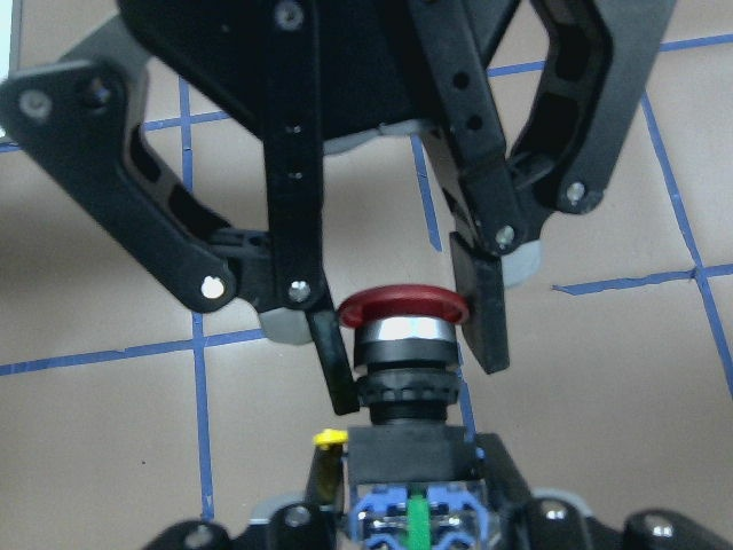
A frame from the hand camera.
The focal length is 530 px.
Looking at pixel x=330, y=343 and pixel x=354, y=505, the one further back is pixel x=330, y=343.
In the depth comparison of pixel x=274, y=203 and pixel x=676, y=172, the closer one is pixel x=274, y=203.
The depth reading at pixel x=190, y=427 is 0.49 meters.
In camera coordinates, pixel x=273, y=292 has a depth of 0.13 meters.
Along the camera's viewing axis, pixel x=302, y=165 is 0.11 meters out.
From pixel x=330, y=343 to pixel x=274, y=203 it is 0.04 meters.
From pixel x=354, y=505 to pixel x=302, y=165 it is 0.07 meters.
